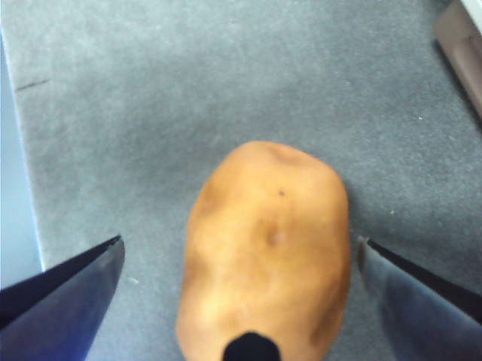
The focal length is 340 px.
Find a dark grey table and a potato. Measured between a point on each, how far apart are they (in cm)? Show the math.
Dark grey table: at (189, 90), depth: about 17.7 cm
Potato: at (267, 249), depth: about 10.2 cm
Gap in the image plane: about 7.7 cm
Depth gap = 17.7 - 10.2 = 7.5 cm
Straight-line distance = sqrt(gap in the image plane^2 + depth gap^2) = sqrt(7.7^2 + 7.5^2) = 10.7 cm
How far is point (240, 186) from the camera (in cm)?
11.2
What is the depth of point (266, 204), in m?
0.107
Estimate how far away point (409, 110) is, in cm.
16.5
